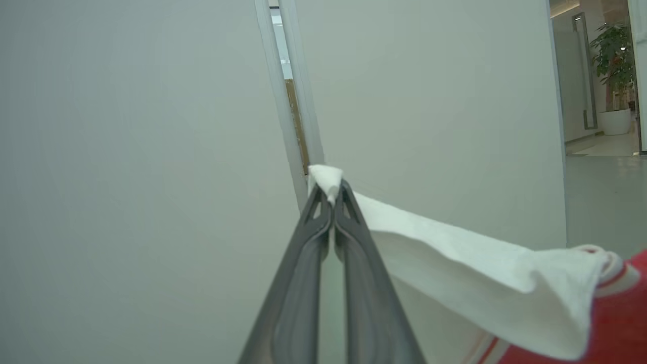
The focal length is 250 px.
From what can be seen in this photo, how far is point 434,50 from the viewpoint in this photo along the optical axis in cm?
70.4

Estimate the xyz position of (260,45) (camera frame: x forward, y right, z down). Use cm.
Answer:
(56.7, -14.5, -29.7)

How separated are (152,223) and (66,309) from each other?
0.236 m

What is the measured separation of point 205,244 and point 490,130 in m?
0.889

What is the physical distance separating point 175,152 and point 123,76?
18.1cm

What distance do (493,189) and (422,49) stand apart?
19.87 inches

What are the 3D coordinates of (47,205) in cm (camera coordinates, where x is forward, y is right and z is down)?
(45.4, -53.7, 6.0)

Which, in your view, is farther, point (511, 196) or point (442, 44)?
point (511, 196)

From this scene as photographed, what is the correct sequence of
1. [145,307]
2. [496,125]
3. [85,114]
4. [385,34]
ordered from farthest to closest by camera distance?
[496,125] → [385,34] → [145,307] → [85,114]

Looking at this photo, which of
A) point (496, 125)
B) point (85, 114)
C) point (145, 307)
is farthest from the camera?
point (496, 125)

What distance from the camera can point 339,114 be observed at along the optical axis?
62.5 centimetres

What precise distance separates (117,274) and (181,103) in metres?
0.381

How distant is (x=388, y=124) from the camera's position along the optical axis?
67.0 centimetres

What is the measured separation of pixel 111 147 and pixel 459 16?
3.165 ft

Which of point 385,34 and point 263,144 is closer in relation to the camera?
point 263,144

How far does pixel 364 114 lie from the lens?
0.645 meters

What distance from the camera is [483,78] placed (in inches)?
30.25

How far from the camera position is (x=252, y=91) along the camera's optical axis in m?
0.570

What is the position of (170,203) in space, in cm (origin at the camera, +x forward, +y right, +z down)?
(52.5, -32.8, 6.4)

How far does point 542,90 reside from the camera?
0.676m

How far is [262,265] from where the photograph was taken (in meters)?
0.590

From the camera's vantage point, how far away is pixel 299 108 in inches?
23.47

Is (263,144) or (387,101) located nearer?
(263,144)
